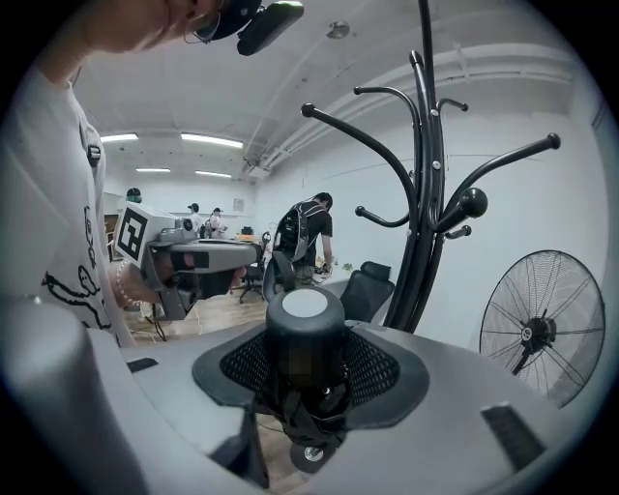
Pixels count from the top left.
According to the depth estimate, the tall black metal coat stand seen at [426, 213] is sixteen centimetres from the camera.
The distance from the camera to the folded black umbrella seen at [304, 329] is eight centimetres.
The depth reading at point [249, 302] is two hundred twenty-nine centimetres.
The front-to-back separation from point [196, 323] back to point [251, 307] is sixty-two centimetres.
